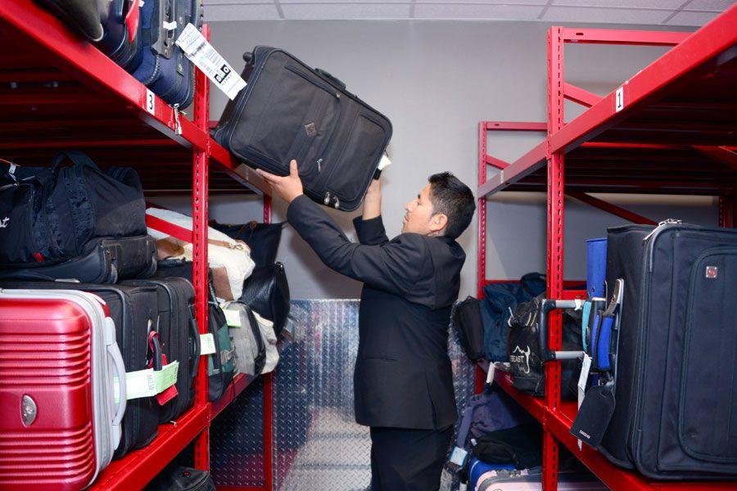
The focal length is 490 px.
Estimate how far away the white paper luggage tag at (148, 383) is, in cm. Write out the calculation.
Endpoints: (125, 388), (177, 375)
Actual size ≈ 13.0 cm
Apparent size = √((177 - 125)² + (388 - 375)²) = 54 px
Distance = focal length × actual size / apparent size = 490 × 13.0 / 54 = 118.0 cm
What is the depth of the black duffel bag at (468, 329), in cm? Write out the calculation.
Endpoints: (466, 298), (475, 363)
Actual size ≈ 37.2 cm
Apparent size = √((475 - 466)² + (363 - 298)²) = 66 px
Distance = focal length × actual size / apparent size = 490 × 37.2 / 66 = 276.2 cm
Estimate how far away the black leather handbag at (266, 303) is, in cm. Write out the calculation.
Endpoints: (277, 262), (277, 338)
Actual size ≈ 36.4 cm
Apparent size = 338 - 262 = 76 px
Distance = focal length × actual size / apparent size = 490 × 36.4 / 76 = 234.7 cm
